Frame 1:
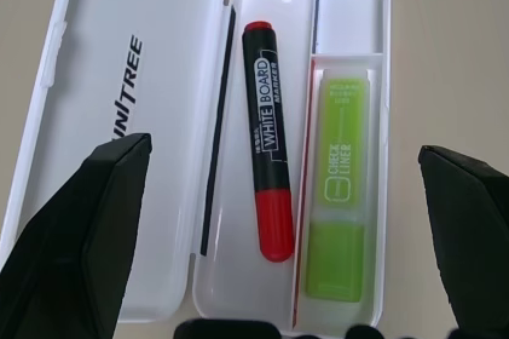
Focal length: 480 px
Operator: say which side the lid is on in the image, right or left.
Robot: Left.
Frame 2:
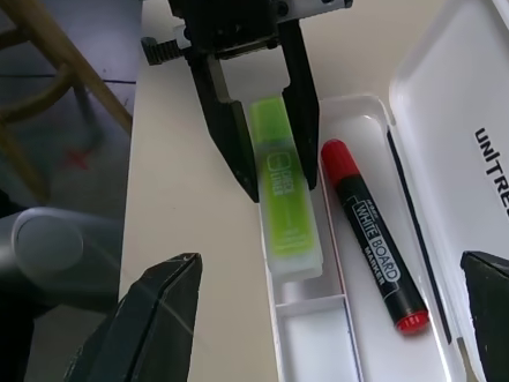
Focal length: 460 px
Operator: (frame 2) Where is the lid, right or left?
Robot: Right.
